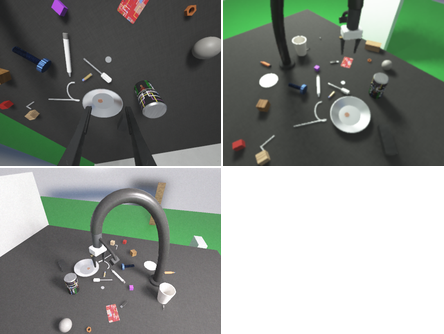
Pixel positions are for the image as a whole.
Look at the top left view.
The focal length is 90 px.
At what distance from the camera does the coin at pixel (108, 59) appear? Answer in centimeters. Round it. Roughly 28 cm.
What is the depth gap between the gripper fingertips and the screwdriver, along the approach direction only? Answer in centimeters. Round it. Roughly 18 cm.
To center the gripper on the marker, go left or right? Left.
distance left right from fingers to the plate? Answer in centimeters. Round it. Left by 1 cm.
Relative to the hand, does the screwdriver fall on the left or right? Left.
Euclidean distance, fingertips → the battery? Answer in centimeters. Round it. Roughly 21 cm.
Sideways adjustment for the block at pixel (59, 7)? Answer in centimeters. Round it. Left by 11 cm.
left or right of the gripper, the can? Right.
